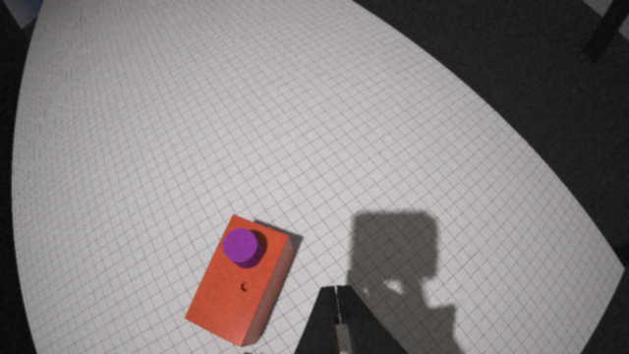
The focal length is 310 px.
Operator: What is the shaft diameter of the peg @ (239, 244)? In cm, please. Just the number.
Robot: 2
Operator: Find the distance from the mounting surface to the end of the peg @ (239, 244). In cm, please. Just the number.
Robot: 2
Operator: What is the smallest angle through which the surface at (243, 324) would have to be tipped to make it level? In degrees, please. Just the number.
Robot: 1
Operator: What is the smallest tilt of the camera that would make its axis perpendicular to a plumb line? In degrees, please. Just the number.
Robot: 62
